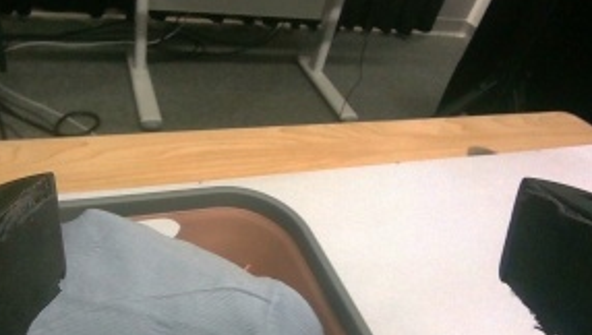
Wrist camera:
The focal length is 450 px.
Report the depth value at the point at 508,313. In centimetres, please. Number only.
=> 33.6
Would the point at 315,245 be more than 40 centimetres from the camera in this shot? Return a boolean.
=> False
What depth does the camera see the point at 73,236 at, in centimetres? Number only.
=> 17.1
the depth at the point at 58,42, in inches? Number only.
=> 66.4
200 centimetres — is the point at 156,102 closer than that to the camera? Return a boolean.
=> True
